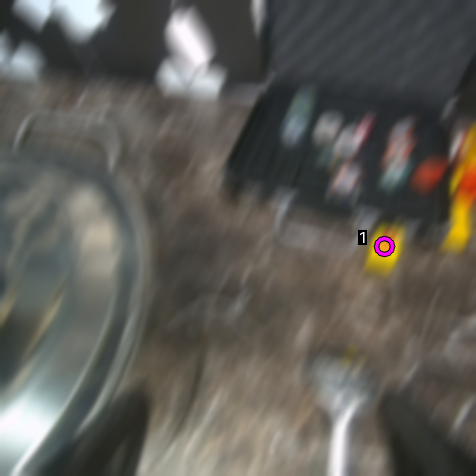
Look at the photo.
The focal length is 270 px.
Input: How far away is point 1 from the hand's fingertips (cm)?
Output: 24.9 cm
